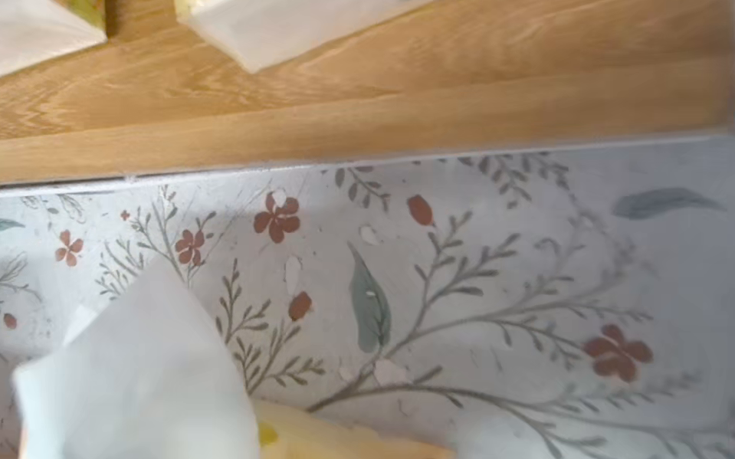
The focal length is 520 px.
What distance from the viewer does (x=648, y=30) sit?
0.477 ft

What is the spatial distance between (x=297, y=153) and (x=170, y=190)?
59mm

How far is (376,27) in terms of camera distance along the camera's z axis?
159 mm

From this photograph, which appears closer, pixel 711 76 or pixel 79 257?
pixel 711 76

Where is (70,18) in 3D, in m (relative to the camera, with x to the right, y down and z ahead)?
(-0.102, -0.068, 0.159)

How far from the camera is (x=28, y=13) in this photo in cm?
15.0

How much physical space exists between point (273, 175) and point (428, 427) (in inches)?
3.59

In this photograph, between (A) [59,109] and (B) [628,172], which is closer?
(B) [628,172]

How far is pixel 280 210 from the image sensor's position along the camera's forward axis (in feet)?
0.58

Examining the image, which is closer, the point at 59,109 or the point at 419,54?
the point at 419,54

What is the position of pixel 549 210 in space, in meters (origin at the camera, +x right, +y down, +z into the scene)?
(0.051, -0.006, 0.160)

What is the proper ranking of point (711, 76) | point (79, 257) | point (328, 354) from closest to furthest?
point (711, 76)
point (328, 354)
point (79, 257)

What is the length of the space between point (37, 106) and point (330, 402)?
15.7 cm

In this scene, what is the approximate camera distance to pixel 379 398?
167 mm

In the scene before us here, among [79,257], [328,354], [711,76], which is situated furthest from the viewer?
[79,257]

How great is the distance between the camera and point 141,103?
176 mm

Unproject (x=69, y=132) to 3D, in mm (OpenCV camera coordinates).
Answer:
(-117, -36, 183)

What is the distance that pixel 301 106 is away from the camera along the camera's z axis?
6.44 inches

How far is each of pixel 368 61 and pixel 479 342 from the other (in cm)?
8.6

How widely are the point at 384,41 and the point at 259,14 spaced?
0.04 meters

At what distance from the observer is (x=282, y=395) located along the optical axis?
0.17 metres

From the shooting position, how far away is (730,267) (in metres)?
0.15

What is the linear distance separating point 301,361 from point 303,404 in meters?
0.01
